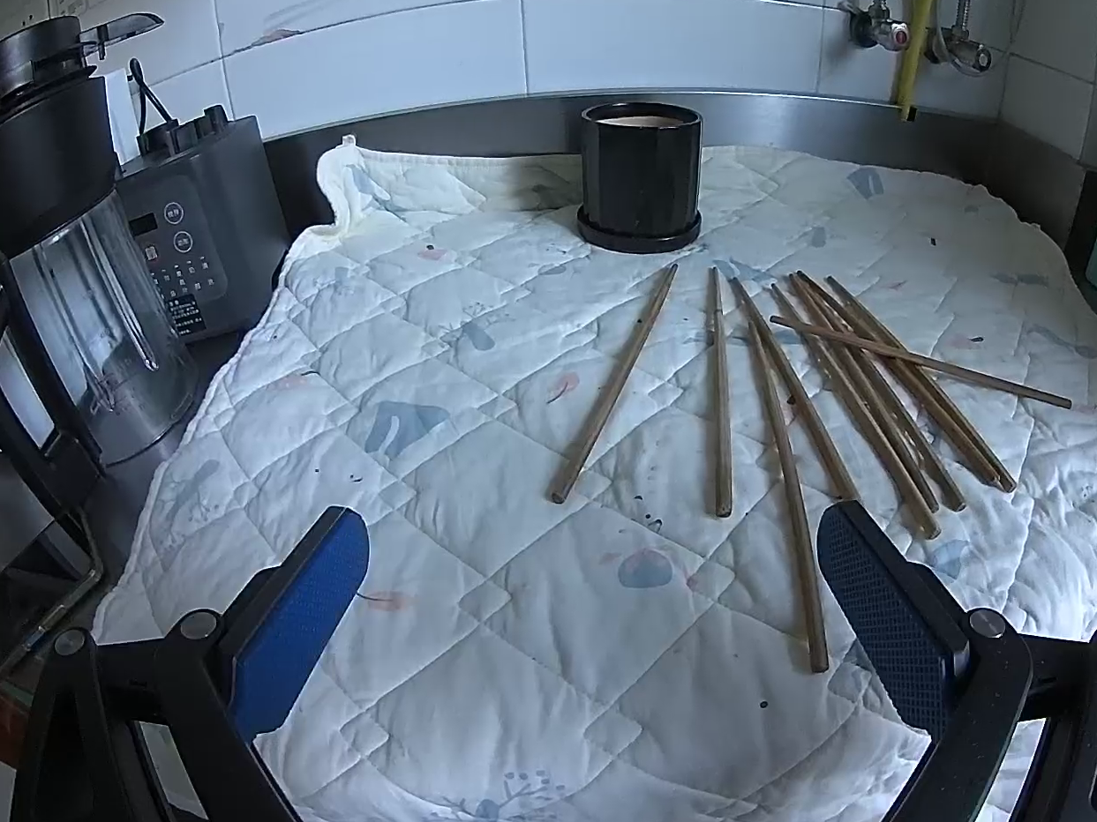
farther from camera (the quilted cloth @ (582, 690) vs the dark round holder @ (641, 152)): the dark round holder
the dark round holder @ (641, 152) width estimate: 9.7 cm
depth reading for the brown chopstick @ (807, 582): 20.5 cm
